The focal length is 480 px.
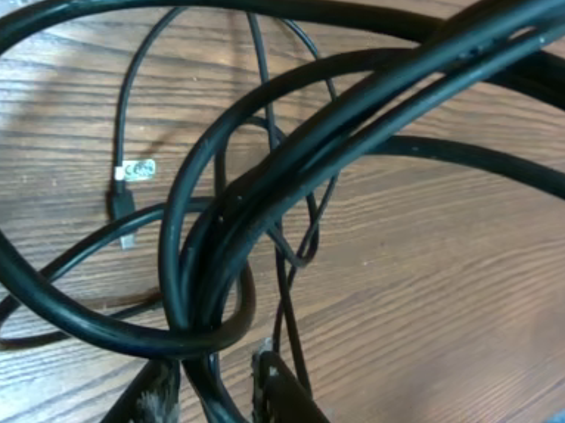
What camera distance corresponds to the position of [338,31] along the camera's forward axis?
29.5 cm

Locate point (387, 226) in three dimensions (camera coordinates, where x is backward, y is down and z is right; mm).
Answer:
(-368, 11, 76)

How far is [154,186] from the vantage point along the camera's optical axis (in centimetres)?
23.8

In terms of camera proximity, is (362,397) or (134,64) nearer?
(134,64)

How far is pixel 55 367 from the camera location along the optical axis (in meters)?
0.224

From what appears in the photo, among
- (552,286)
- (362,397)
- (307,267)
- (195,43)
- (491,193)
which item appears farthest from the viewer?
(552,286)

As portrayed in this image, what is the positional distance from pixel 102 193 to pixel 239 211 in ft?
0.504

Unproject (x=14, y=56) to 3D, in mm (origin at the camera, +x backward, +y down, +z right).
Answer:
(-183, -64, -110)

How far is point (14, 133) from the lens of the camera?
7.48 inches

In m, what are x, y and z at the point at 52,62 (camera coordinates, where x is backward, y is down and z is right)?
(-0.194, -0.064, -0.099)

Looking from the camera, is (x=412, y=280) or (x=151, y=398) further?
(x=412, y=280)

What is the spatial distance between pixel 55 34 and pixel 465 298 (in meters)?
0.412

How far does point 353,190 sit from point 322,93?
0.241 ft

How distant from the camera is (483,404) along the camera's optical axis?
1.786ft

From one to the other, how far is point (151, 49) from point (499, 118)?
0.327 metres

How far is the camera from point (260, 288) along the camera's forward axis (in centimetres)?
30.1

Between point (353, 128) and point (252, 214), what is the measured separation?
0.023 m

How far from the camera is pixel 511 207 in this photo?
48.4cm

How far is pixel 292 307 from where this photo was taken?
1.058ft

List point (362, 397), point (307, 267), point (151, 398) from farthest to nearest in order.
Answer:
1. point (362, 397)
2. point (307, 267)
3. point (151, 398)

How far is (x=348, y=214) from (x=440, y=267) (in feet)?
0.441

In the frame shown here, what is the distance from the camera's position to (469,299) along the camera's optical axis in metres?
0.475

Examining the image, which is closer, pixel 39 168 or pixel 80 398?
pixel 39 168
